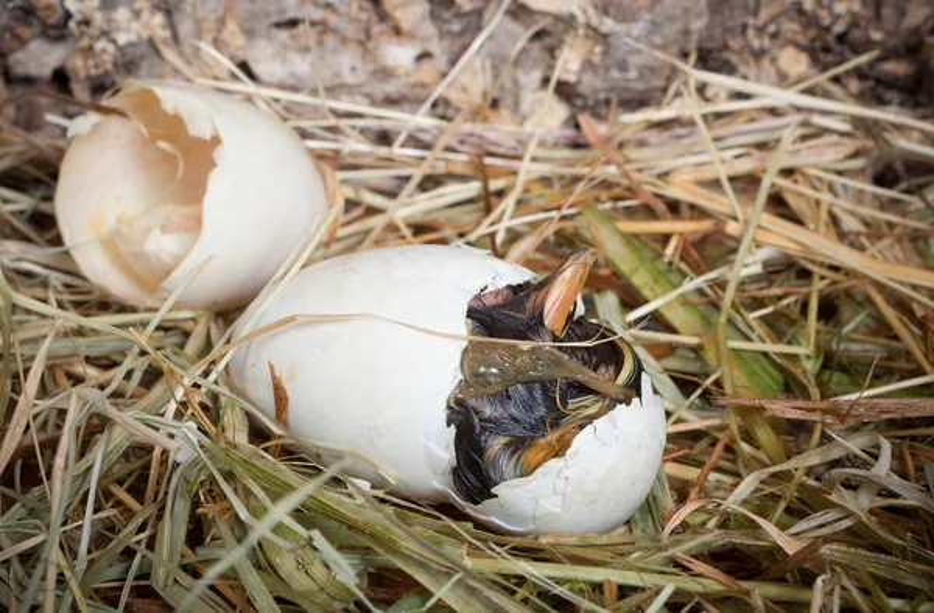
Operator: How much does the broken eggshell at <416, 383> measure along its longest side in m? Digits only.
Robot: 0.061
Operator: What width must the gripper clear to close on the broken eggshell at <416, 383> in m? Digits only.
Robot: 0.036
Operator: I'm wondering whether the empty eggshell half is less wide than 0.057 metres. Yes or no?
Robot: Yes
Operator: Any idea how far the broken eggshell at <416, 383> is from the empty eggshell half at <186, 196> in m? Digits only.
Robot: 0.070
